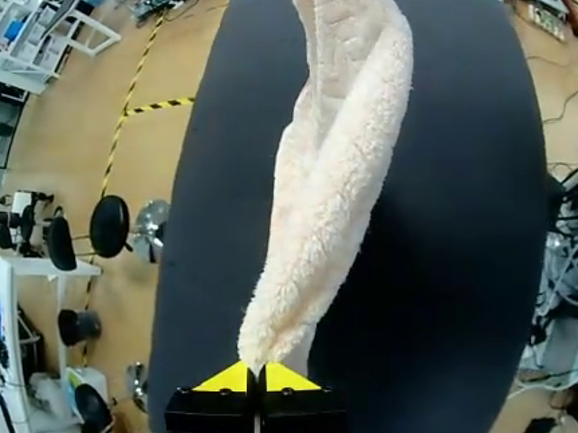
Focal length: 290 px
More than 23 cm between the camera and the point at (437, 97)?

Yes.

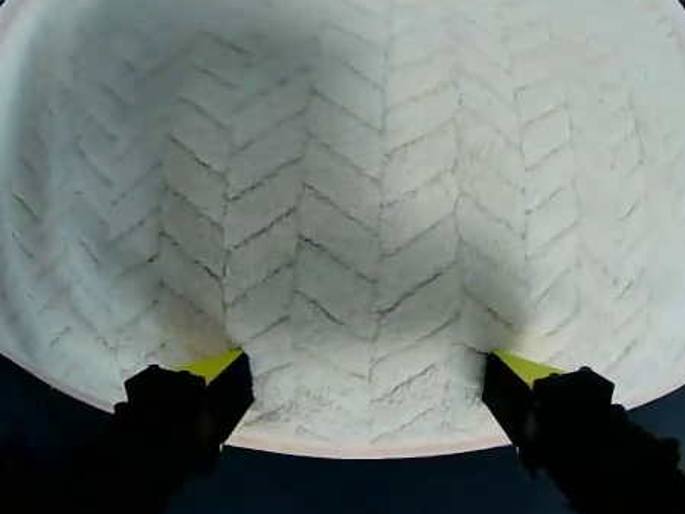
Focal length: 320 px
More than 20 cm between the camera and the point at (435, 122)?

No.

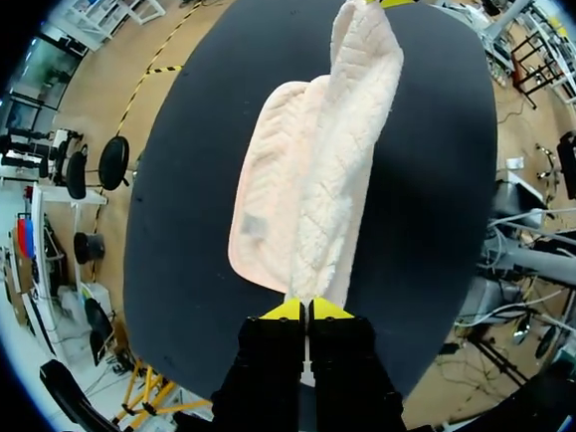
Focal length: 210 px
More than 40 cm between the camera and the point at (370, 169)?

No.

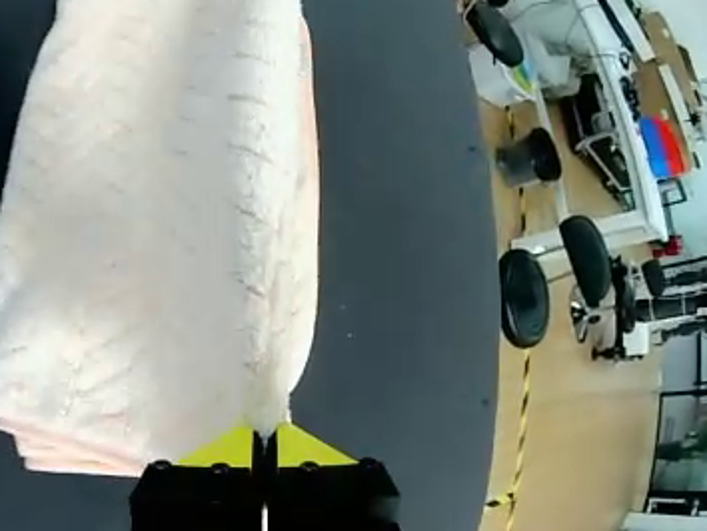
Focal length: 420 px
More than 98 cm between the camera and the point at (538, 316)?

Yes.

